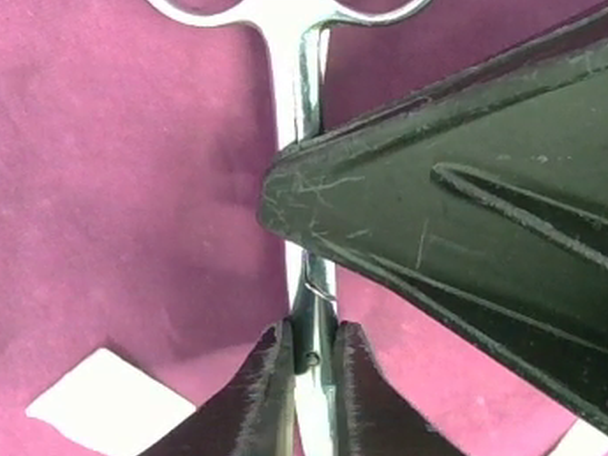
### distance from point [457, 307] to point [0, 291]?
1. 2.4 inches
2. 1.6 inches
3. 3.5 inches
3.

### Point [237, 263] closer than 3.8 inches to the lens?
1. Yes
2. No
2.

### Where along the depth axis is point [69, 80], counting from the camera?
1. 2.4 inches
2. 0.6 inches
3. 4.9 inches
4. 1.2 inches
3.

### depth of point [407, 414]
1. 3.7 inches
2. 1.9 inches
1.

